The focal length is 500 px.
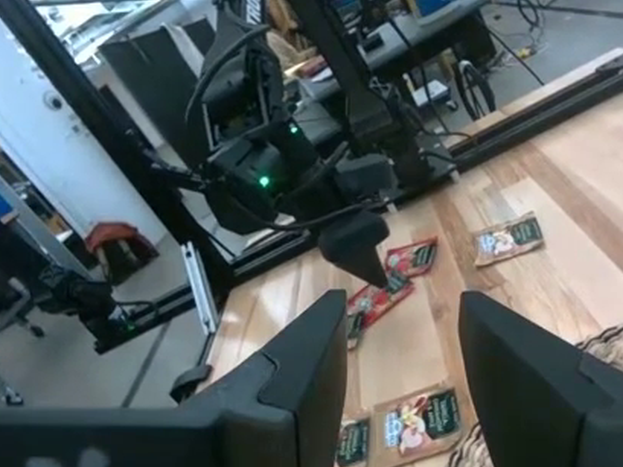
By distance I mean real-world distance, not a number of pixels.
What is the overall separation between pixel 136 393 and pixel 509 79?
3.102 meters

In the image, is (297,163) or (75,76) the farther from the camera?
(75,76)

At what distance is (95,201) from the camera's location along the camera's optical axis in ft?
13.242

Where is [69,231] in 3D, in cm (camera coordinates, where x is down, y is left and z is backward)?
(-1.4, 187.5, -402.2)

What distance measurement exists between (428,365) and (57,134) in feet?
13.412

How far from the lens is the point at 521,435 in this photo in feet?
0.239

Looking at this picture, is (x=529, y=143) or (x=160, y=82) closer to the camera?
(x=529, y=143)

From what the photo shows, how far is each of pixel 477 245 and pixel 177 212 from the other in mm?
469

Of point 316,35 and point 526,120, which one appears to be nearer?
point 316,35

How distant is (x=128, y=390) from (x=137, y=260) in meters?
1.576

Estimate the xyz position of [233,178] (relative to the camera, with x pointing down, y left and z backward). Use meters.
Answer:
(-0.045, 0.063, -0.415)

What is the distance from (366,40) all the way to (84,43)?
410.7cm

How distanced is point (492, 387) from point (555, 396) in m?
0.022

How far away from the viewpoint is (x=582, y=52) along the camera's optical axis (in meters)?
3.196

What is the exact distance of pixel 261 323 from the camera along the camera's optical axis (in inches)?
27.24

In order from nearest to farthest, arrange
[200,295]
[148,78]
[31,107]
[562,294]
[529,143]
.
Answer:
[562,294] < [529,143] < [200,295] < [31,107] < [148,78]

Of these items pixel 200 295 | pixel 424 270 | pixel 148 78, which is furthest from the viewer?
pixel 148 78

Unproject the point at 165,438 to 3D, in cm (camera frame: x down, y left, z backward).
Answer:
(1.5, 1.1, -3.7)

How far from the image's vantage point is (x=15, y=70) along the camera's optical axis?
147.82 inches

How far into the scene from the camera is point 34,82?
381.6 cm

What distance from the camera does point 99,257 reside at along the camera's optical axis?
13.180 feet

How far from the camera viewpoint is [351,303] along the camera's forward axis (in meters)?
0.608

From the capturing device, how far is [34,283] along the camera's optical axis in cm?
81.9
